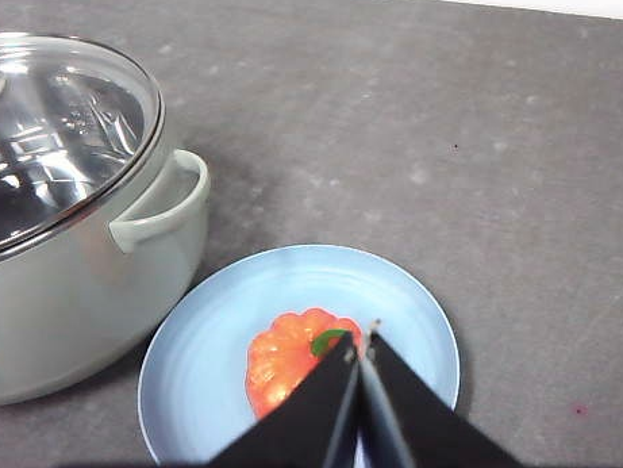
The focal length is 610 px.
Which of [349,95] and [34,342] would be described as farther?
[349,95]

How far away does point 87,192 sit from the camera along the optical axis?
19.58 inches

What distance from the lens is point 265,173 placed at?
0.553 metres

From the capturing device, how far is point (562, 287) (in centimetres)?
43.4

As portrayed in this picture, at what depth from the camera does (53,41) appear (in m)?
0.457

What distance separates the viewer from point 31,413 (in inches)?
16.13

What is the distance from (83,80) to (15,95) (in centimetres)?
5.2

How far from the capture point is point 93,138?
48.0 cm

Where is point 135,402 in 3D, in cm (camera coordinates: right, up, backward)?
(-11.3, -10.9, -40.8)

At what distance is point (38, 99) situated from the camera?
1.543 ft

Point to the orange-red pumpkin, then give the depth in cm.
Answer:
[284,357], 34.9 cm

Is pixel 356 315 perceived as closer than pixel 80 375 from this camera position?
No

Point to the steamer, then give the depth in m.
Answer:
[38, 300], 0.340 m

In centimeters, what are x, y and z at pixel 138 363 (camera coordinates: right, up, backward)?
(-11.7, -8.8, -42.8)

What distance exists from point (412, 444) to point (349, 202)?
1.443 ft

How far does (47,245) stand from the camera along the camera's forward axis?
0.328 metres

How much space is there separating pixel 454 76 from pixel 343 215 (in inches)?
9.28

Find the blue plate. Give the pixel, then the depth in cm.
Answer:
(208,352), 42.3 cm

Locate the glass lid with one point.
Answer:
(19, 145)

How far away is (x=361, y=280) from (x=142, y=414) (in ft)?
0.555

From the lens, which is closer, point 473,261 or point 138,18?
point 473,261
